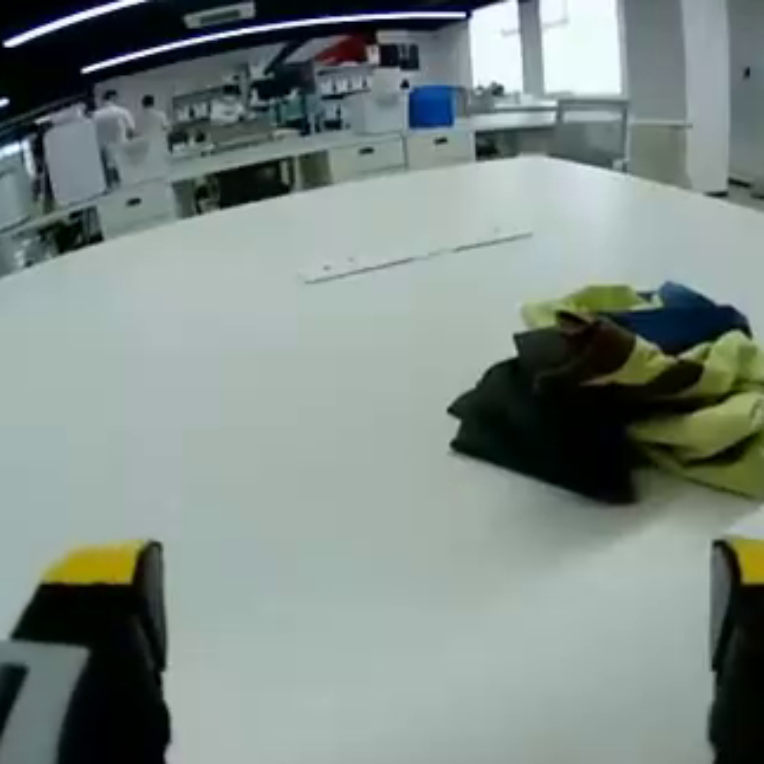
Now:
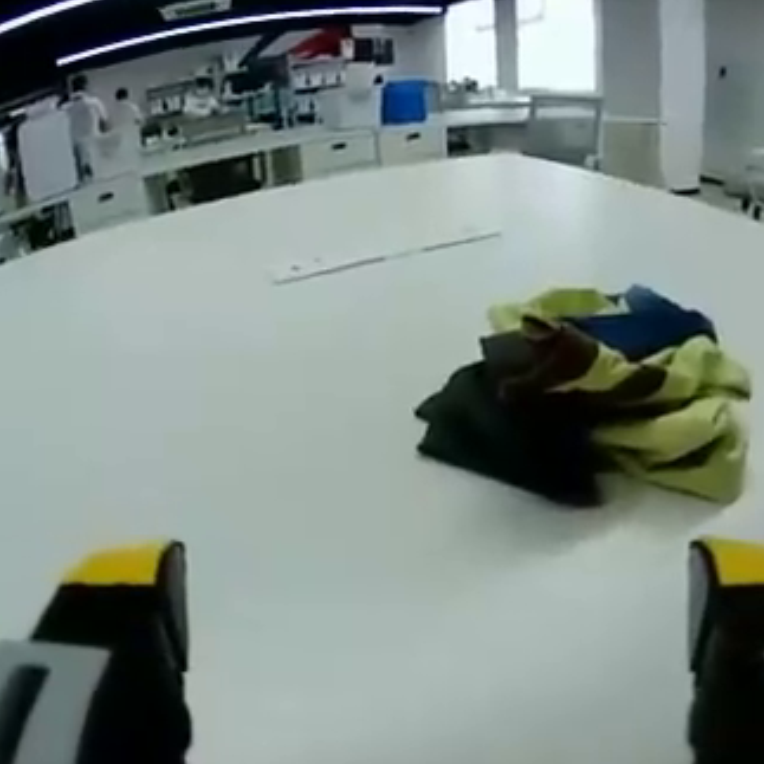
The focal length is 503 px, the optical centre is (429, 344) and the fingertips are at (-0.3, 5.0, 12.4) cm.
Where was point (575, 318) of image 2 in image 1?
[611, 312]
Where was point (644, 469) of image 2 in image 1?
[680, 465]
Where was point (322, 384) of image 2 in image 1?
[349, 384]
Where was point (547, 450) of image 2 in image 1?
[582, 446]
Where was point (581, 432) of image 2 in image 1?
[617, 428]
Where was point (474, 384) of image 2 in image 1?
[508, 380]
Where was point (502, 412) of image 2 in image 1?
[537, 407]
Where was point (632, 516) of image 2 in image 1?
[667, 513]
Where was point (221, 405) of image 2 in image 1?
[242, 408]
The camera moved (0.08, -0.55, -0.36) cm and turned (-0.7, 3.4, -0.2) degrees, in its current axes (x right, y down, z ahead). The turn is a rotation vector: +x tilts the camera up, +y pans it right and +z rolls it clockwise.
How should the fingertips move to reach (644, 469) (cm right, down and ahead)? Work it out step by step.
Same point in image 1: (680, 465)
Lens distortion: too large to triangulate
Depth by eye ≈ 25.0 cm
Right of the camera ≈ 11.7 cm
Down from the camera ≈ 6.8 cm
Offset = (right, down, depth) − fingertips = (11.7, 6.8, 25.0) − (-0.3, 5.0, 12.4) = (12.0, 1.8, 12.6) cm
If I closed now, would that point be between the fingertips? no
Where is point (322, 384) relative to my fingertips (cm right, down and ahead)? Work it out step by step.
Same point in image 1: (349, 384)
Lens distortion: small
With the camera's turn undone = (349, 384) rotated by (0.7, -3.4, 0.2) degrees = (318, 378)
Shift in y = 378 − 384 = -6 px, too small to triangulate
Depth by eye ≈ 35.4 cm
Right of the camera ≈ -7.7 cm
Down from the camera ≈ 2.8 cm
Offset = (right, down, depth) − fingertips = (-7.7, 2.8, 35.4) − (-0.3, 5.0, 12.4) = (-7.4, -2.2, 23.0) cm
If I closed now, would that point be between the fingertips? no
